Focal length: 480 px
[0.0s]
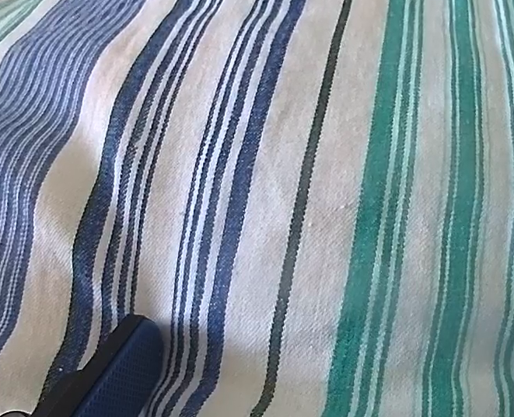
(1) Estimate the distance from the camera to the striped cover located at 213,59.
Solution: 132 millimetres
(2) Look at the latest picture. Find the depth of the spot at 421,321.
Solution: 82 millimetres
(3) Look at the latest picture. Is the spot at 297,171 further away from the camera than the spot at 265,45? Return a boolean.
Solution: False
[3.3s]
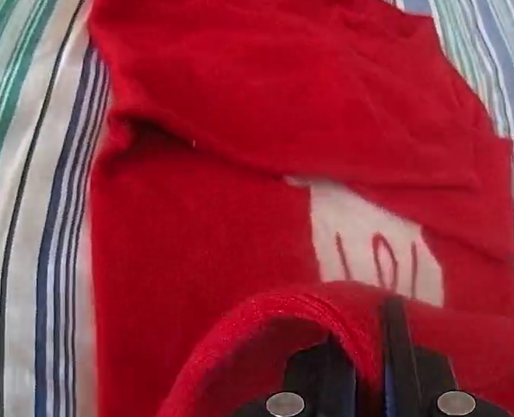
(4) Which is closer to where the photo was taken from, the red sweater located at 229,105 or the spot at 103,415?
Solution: The spot at 103,415
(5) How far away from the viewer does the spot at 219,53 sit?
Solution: 263 millimetres
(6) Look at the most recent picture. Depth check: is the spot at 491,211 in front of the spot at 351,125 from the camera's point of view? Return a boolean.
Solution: False
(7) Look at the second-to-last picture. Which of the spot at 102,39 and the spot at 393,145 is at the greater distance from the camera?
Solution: The spot at 102,39
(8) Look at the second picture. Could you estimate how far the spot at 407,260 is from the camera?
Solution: 299 millimetres
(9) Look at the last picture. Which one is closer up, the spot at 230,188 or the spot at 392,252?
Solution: The spot at 230,188
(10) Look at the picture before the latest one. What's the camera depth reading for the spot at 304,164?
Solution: 106 millimetres
